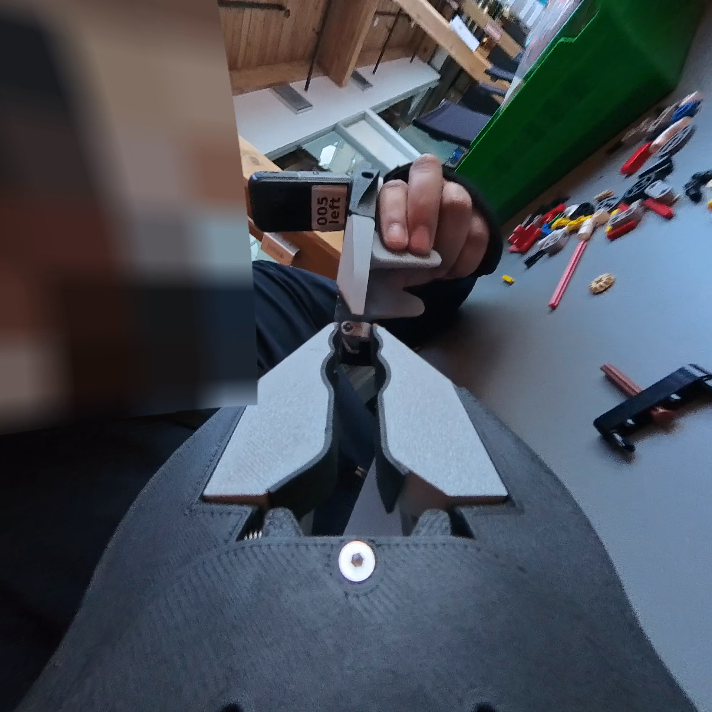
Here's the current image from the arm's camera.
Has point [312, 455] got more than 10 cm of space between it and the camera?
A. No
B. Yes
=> A
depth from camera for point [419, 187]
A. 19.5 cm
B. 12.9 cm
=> A
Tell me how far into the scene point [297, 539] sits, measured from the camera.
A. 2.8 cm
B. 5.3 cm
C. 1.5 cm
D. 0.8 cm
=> B
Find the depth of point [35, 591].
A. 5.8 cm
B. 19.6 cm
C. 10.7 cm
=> B
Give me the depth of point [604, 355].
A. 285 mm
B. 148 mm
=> B
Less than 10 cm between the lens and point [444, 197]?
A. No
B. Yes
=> A
